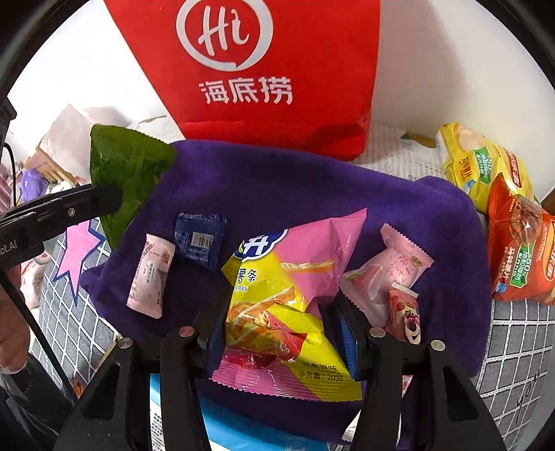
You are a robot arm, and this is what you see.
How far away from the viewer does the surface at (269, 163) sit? Around 192 mm.
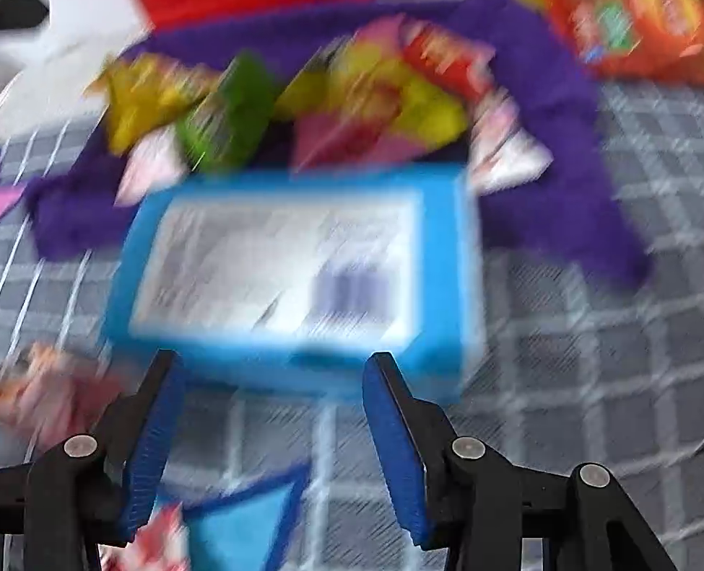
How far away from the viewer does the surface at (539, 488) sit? Around 78 mm.
